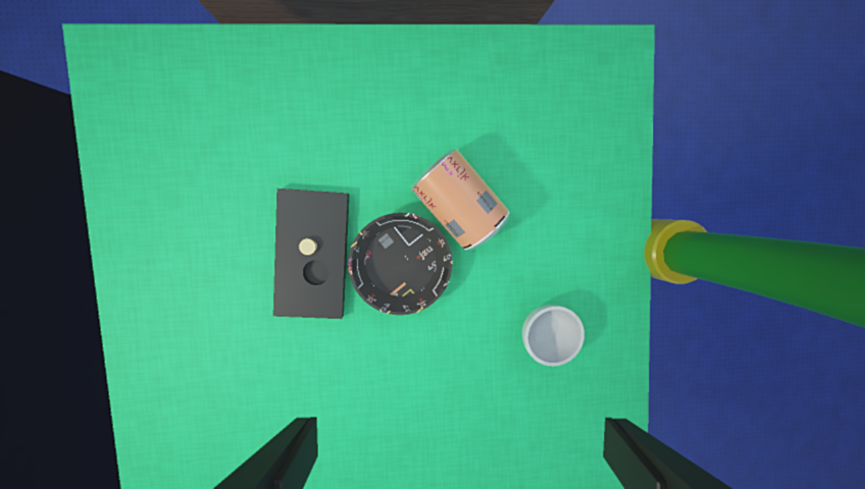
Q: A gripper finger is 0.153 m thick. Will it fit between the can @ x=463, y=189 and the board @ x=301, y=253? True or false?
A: False
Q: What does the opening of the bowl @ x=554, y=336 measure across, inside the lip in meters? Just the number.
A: 0.072
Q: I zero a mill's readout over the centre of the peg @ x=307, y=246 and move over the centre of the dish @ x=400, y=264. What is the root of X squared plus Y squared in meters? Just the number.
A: 0.119
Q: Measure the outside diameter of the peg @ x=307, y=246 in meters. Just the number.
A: 0.020
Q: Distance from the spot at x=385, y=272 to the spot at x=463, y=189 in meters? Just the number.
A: 0.157
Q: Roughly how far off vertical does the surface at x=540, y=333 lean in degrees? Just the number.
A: 90
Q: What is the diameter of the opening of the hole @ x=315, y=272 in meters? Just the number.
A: 0.033
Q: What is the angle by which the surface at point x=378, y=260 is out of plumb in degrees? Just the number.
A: 90
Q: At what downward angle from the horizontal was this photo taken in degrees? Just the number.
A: 83
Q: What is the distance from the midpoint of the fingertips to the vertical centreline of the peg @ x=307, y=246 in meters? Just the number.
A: 0.143
